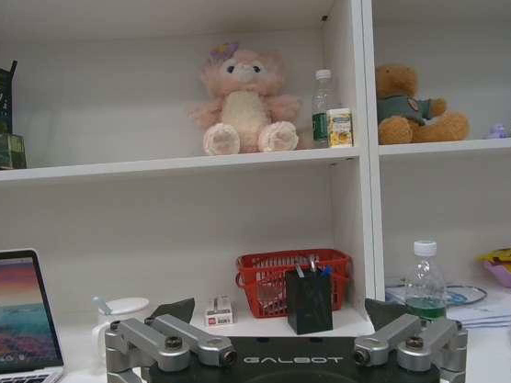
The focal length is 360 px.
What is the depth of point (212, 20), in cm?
80.9
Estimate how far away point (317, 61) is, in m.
0.897
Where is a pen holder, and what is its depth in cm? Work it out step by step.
Position in the image: (309, 299)
Edges: (286, 296), (332, 296)
Apparent span = 332 - 286 = 46 px
Actual span ≈ 8.9 cm
Depth = focal length * actual span / apparent span = 360 * 8.9 / 46 = 69.7 cm
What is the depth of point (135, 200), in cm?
90.5
